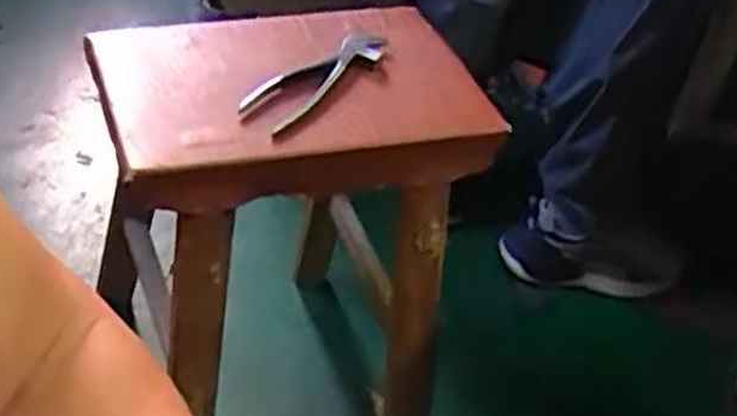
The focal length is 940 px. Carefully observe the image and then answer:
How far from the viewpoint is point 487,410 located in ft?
4.480

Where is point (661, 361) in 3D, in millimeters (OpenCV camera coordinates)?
(400, 210, 1326)

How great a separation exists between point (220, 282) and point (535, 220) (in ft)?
1.970

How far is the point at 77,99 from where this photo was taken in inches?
64.49

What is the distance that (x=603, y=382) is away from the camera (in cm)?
133.0

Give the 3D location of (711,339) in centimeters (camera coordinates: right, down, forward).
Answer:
(46.2, 17.8, 131.8)

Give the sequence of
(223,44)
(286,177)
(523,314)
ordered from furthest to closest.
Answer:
(523,314) → (223,44) → (286,177)

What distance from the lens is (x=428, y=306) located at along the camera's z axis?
987 mm

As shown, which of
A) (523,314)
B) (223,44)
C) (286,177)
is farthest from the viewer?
(523,314)

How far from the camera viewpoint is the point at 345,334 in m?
1.340

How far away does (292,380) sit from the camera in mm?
1272

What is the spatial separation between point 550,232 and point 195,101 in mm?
667

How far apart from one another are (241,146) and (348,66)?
0.154 meters

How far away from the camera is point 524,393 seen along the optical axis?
52.85 inches

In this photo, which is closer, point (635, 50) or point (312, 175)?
point (312, 175)

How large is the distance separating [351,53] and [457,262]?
0.601m

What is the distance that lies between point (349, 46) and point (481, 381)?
1.999 feet

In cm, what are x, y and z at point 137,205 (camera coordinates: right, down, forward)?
(-26.3, -0.3, 105.2)

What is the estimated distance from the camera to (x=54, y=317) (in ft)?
1.206

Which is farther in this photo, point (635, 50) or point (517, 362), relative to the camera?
point (517, 362)

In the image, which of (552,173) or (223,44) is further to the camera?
(552,173)

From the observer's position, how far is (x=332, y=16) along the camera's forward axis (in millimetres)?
973

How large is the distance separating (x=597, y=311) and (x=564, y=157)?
0.230m
